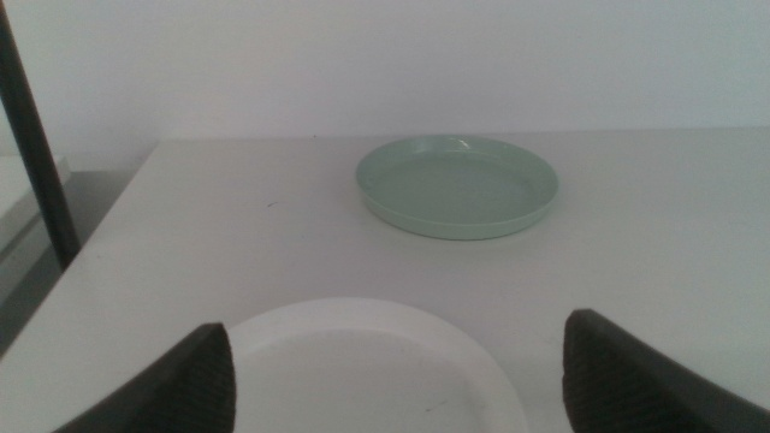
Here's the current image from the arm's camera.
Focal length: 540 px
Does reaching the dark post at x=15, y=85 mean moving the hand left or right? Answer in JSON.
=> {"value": "left"}
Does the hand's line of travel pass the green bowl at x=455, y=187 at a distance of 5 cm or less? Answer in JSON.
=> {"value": false}
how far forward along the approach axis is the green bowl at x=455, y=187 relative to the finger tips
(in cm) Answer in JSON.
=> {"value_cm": 41}
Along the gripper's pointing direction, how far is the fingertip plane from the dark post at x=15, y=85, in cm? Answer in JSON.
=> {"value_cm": 29}
